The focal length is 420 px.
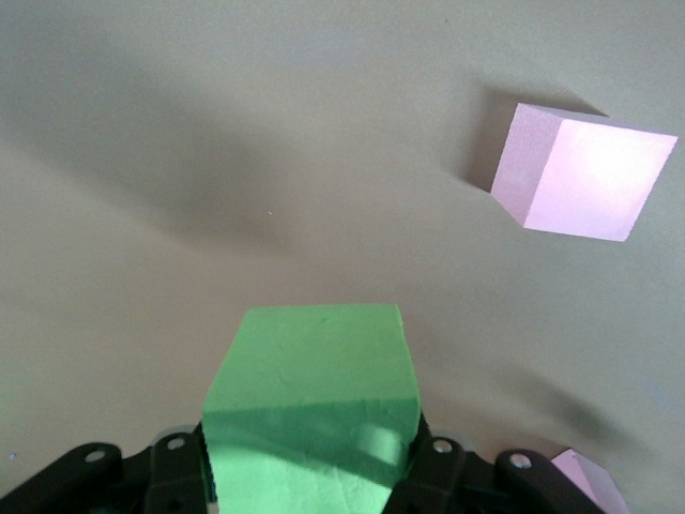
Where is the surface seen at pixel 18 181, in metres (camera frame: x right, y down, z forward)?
(-0.226, -0.055, 0.284)

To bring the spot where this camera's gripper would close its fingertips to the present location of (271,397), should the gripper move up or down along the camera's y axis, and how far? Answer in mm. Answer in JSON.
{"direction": "up", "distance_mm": 25}

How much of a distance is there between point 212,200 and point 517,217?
0.653 ft

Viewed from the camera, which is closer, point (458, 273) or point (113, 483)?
point (113, 483)

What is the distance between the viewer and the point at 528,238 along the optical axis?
29.9cm

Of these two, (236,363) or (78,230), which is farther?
(78,230)

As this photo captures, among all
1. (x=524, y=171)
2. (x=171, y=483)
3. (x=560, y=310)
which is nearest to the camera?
(x=171, y=483)

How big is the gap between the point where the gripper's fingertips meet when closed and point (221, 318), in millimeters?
194

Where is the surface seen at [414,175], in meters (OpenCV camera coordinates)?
(0.046, -0.058, 0.278)

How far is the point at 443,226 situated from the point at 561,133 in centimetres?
10.4

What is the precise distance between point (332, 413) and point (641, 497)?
0.50 m

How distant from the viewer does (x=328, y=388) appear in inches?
4.58

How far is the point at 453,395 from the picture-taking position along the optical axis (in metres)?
0.37

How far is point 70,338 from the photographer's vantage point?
1.140 ft

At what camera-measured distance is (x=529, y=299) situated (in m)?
0.32

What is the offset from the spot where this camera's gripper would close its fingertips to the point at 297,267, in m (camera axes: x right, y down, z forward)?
(-0.026, -0.058, 0.148)

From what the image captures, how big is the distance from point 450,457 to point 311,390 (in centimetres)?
4.1

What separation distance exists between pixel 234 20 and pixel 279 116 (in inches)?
2.25

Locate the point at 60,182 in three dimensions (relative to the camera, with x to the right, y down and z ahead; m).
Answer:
(-0.197, -0.055, 0.283)

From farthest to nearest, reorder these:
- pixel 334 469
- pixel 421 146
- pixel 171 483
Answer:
pixel 421 146 → pixel 334 469 → pixel 171 483

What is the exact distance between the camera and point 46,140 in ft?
0.89

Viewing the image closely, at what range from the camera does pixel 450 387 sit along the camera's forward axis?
367 millimetres

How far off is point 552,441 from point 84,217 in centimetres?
45.1

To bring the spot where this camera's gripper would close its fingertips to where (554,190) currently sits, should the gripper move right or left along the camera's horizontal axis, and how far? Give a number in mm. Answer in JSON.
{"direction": "right", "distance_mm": 122}

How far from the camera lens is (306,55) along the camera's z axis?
0.24 m

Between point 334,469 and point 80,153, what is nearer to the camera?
point 334,469

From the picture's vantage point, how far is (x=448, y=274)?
1.028 feet
